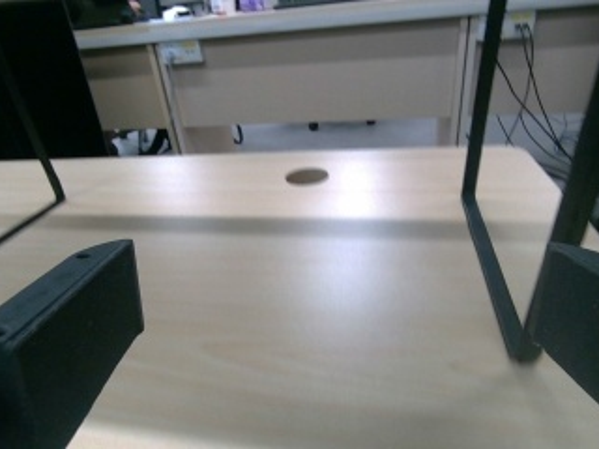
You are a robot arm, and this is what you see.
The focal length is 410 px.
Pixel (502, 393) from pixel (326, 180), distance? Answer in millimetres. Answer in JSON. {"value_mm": 183}
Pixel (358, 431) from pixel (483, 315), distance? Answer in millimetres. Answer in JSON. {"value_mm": 71}
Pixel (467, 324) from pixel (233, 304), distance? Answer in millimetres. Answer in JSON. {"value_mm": 97}
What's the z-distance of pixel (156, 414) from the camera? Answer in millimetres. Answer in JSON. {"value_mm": 134}
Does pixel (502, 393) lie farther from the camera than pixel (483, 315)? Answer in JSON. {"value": false}
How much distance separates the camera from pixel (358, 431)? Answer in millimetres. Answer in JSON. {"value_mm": 123}
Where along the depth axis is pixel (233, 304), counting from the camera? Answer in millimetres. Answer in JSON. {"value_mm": 179}
